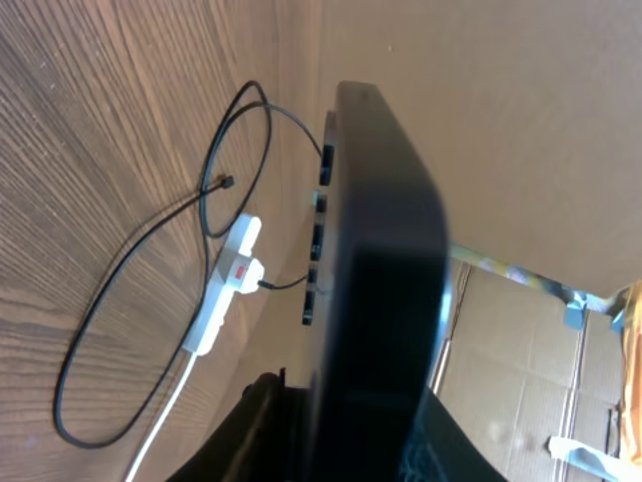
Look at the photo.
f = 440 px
Measured in 3D, the distance from the surface at 609,248 to the surface at 526,228 is 0.168 metres.
In this image, the depth of the surface at 262,322 is roughly 1.047 metres.
The surface at 304,130 sits 0.797 metres from the camera.
